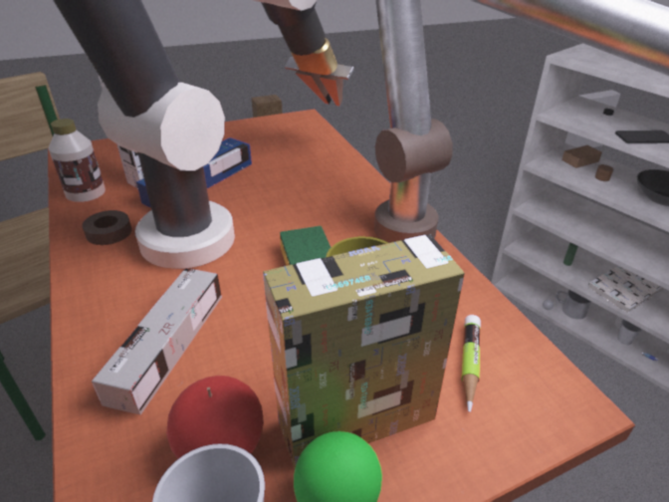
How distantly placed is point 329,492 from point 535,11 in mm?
504

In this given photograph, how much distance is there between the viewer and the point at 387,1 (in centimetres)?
60.9

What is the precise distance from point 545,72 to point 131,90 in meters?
1.332

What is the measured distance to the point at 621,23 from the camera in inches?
19.18

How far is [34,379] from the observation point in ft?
5.549

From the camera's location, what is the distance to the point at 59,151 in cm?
78.8

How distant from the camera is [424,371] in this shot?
45.6 cm

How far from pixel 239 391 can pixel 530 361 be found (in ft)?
1.073

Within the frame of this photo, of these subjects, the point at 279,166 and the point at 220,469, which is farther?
the point at 279,166

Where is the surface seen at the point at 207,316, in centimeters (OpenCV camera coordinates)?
(-15.1, 7.8, 63.0)

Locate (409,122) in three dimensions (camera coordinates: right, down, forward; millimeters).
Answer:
(97, -165, 655)

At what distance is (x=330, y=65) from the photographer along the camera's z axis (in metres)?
0.828

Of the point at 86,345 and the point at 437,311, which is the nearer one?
the point at 437,311

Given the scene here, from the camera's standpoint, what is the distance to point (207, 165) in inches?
33.60

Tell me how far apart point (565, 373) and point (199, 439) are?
0.391 m

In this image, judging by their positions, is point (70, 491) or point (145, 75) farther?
point (145, 75)

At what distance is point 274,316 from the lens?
39.0 cm
